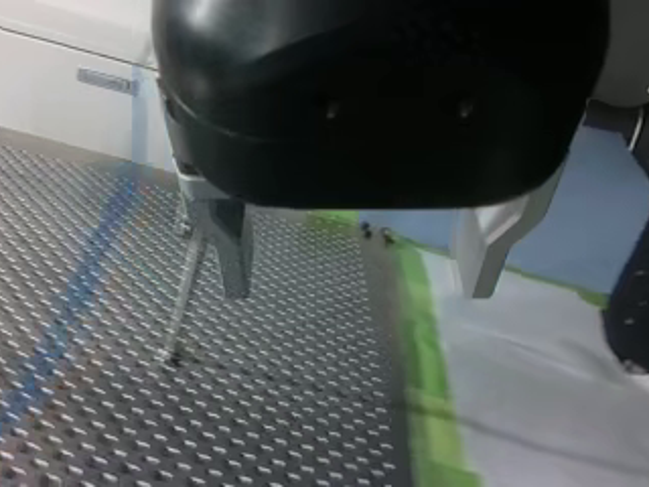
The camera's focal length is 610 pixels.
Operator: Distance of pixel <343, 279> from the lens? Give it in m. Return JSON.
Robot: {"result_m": 0.685}
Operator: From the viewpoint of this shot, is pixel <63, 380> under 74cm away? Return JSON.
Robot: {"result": true}
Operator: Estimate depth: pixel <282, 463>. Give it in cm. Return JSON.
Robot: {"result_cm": 40.7}
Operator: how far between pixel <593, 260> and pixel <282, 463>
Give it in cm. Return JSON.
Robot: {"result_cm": 74.1}
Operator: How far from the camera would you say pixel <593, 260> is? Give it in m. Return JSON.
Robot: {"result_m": 0.983}
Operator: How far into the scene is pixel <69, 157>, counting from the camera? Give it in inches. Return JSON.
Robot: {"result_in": 30.3}
